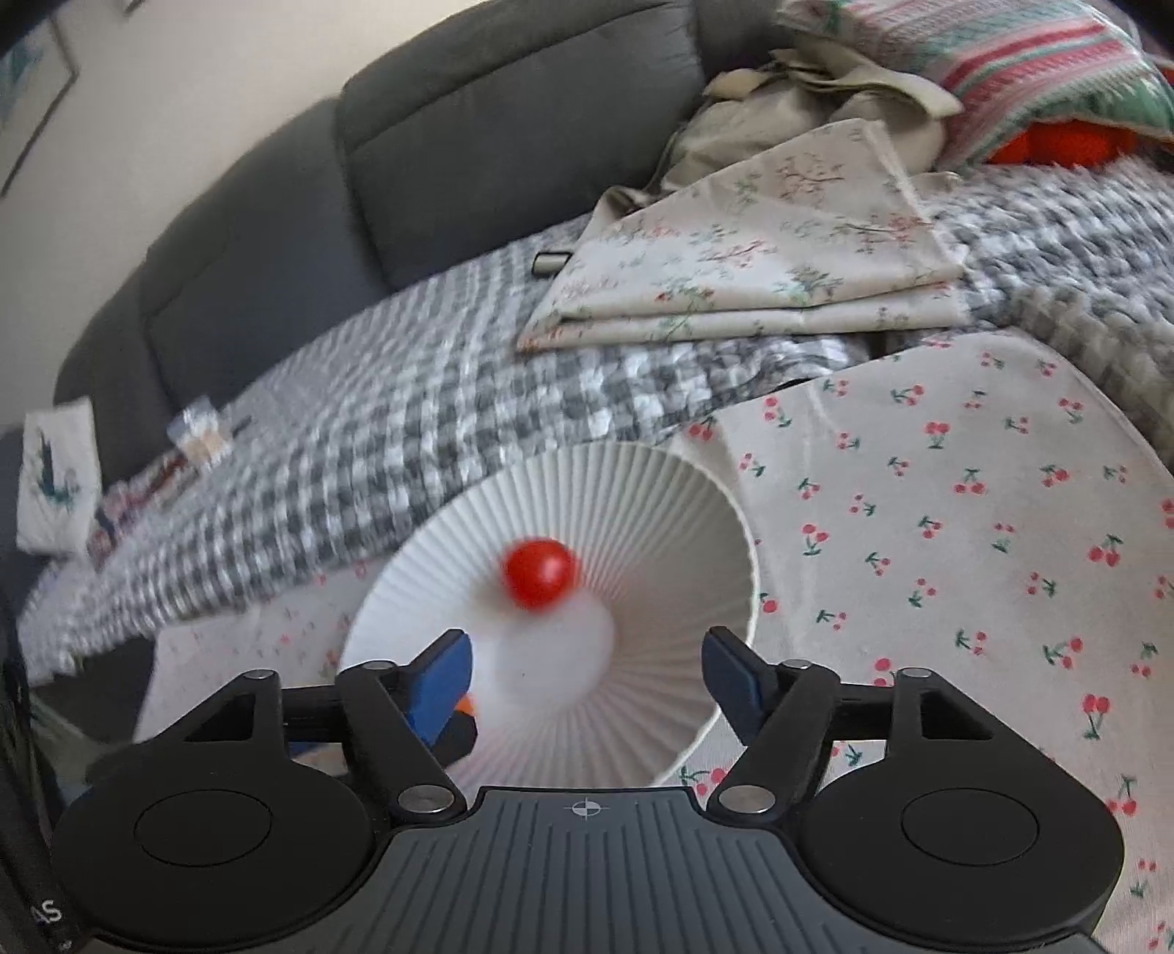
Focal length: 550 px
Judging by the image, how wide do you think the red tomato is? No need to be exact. about 4 centimeters
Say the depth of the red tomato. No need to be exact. about 27 centimeters
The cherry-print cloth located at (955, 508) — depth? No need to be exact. about 21 centimeters
